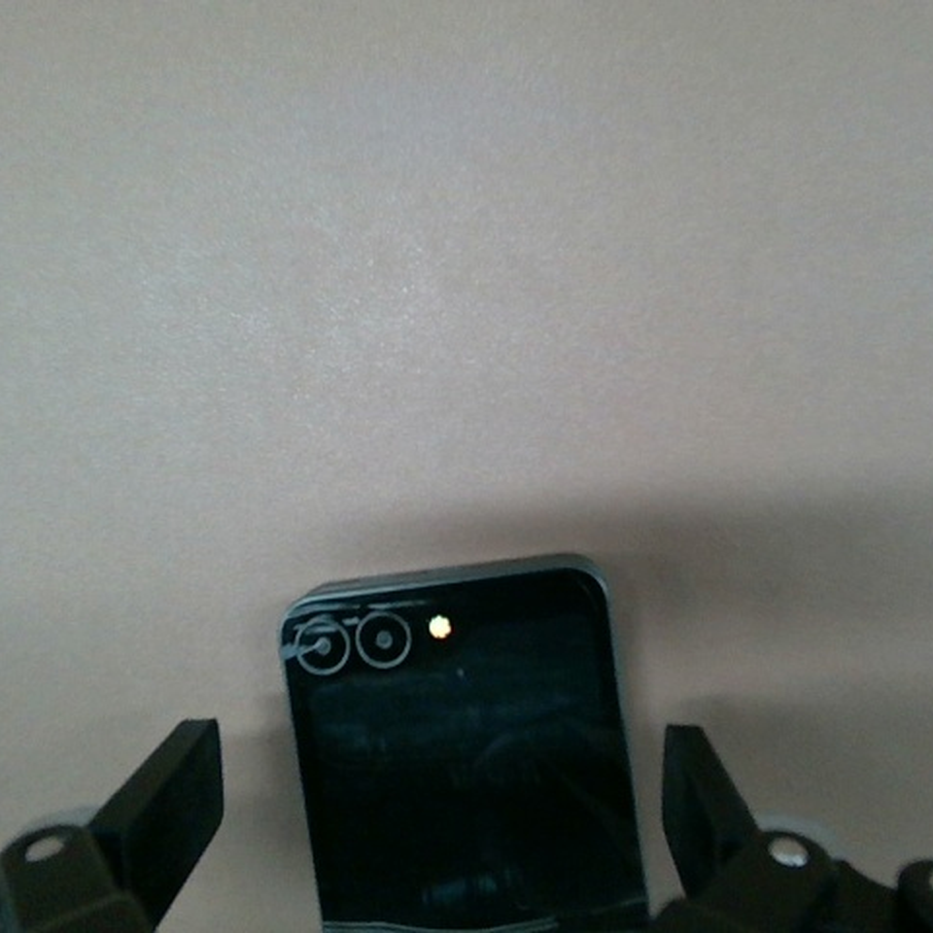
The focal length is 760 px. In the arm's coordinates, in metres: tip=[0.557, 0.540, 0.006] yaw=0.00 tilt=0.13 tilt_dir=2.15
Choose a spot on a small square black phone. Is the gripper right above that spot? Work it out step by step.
Small square black phone: at (455, 759)
Where the gripper would land: (449, 743)
Error right in the picture ≈ 0.002 m
Error up in the picture ≈ -0.001 m
Picture right, in the arm's axes = (cos(yaw), sin(yaw)) = (cos(0.00), sin(0.00)) = (1.000, 0.000)
Picture up, in the arm's axes = (-sin(yaw), cos(yaw)) = (0.000, 1.000)
Move = error right × picture right + error up × picture up = 0.002 × (1.000, 0.000) + (-0.001) × (0.000, 1.000) = (0.002, -0.001) m
Goal = tip + move = (0.557, 0.540) + (0.002, -0.001) = (0.559, 0.539) m
Distance to move = √(0.002² + (-0.001)²) = 0.002 m
Lined up (within 0.02 m)? 0.002 < 0.02, so yes
